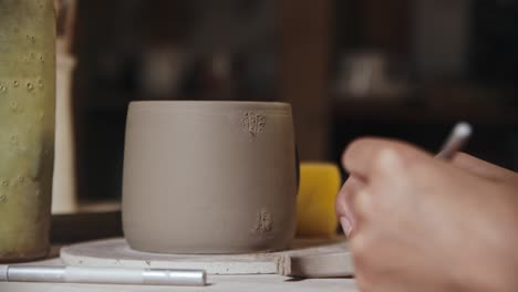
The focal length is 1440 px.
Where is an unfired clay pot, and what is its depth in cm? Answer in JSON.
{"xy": [209, 177], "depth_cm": 78.7}
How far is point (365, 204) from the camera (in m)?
0.641
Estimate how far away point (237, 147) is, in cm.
79.1
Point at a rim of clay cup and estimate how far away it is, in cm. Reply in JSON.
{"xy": [208, 105], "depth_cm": 78.3}
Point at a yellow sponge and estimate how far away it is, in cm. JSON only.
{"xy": [318, 199], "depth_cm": 94.2}
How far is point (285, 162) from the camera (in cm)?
81.7
